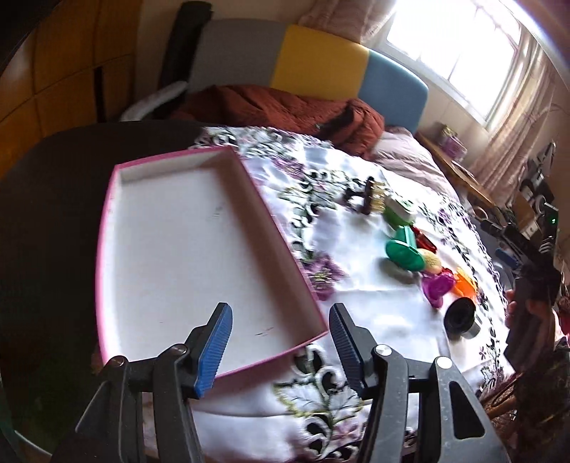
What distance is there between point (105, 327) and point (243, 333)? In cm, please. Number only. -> 12.6
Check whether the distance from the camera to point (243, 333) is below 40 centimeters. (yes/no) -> yes
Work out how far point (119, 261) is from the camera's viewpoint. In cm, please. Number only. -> 19.1
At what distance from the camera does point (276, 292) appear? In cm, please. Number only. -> 21.6
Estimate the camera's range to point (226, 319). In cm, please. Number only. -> 10.4
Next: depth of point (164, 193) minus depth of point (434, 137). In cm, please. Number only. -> -81.6
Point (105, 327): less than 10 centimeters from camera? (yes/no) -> no
